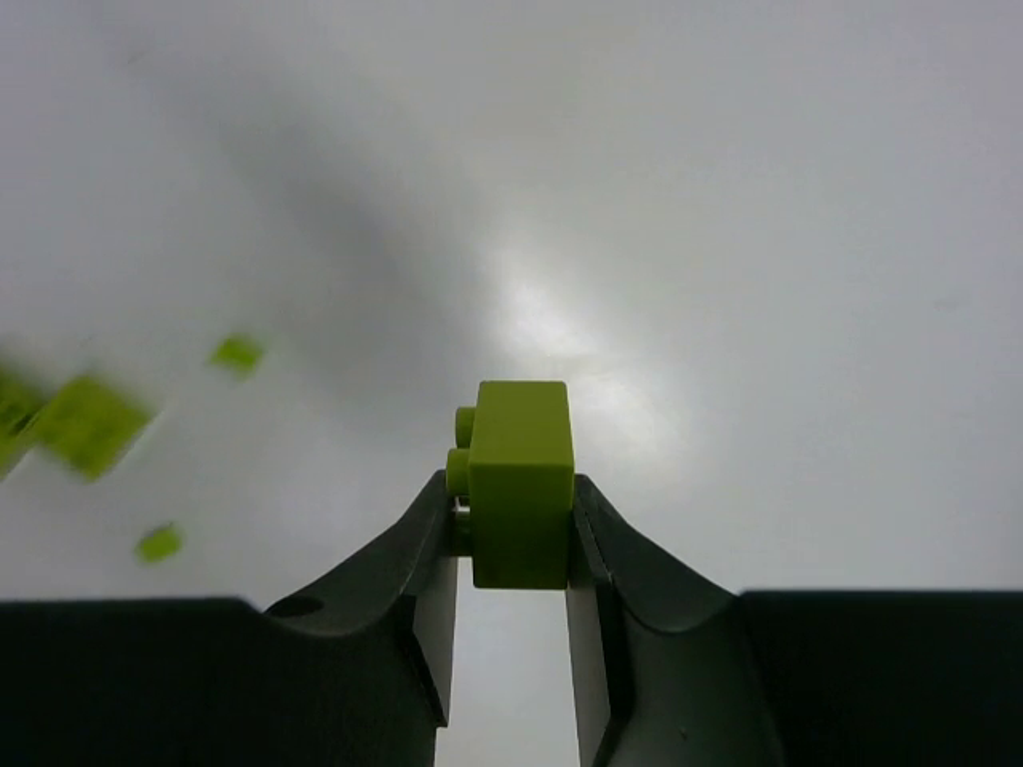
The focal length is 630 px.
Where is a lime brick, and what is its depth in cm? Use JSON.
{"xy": [521, 478], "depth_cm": 11.5}
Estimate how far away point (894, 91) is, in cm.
28.1
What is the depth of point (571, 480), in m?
0.12
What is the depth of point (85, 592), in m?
0.29
